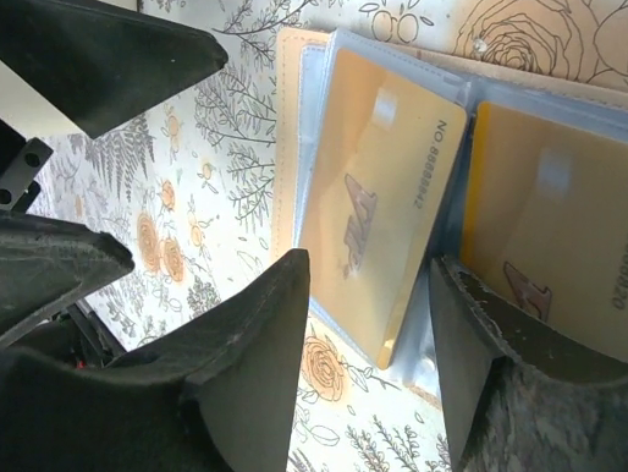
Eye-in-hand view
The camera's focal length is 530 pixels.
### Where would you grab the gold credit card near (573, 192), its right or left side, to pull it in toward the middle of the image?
left

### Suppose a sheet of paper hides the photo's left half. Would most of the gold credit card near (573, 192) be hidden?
no

